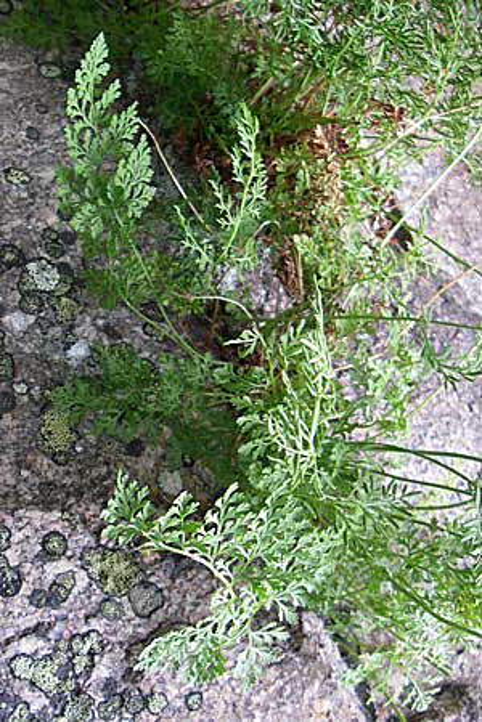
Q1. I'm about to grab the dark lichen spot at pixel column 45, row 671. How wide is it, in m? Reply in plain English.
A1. The width across the dark lichen spot at pixel column 45, row 671 works out to 0.026 metres.

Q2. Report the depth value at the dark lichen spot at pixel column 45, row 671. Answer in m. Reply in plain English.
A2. Relative to the camera, the dark lichen spot at pixel column 45, row 671 sits at a depth of 0.659 metres.

